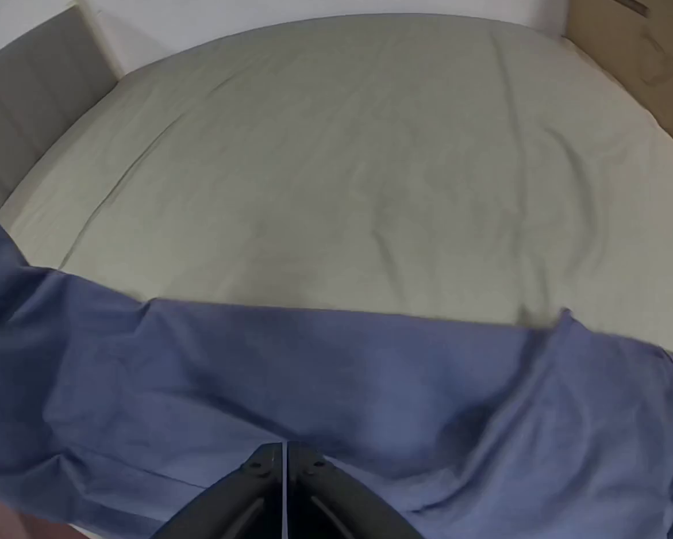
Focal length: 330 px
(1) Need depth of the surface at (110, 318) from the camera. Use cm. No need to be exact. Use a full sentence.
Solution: The surface at (110, 318) sits 23 centimetres from the camera.
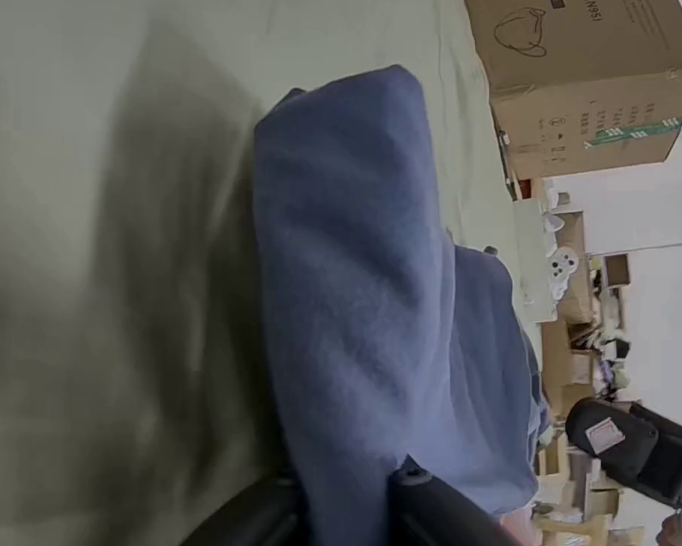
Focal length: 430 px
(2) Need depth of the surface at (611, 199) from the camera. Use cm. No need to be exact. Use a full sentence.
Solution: The surface at (611, 199) sits 255 centimetres from the camera.
